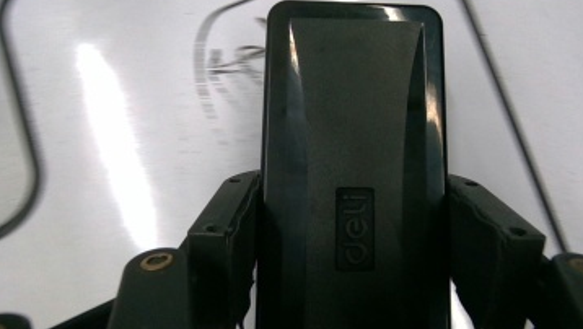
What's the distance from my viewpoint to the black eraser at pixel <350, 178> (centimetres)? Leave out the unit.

8.0

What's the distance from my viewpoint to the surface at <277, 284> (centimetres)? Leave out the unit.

7.8

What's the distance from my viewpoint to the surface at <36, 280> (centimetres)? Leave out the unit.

11.4

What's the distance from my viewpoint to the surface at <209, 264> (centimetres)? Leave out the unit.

6.4

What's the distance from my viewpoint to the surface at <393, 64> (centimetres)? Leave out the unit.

8.2

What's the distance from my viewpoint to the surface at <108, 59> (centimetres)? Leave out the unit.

12.5

